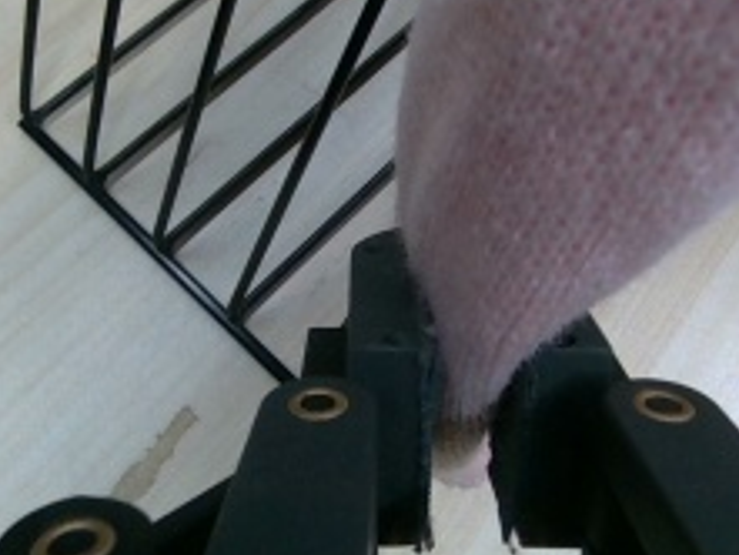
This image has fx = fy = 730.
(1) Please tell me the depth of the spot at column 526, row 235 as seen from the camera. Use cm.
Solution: 7.2 centimetres
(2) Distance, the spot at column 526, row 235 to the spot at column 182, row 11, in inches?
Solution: 8.8 inches
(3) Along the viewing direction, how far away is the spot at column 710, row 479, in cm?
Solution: 6.2 centimetres
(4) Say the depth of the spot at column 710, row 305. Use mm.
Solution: 239 millimetres
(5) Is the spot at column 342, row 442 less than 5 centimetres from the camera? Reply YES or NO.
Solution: NO
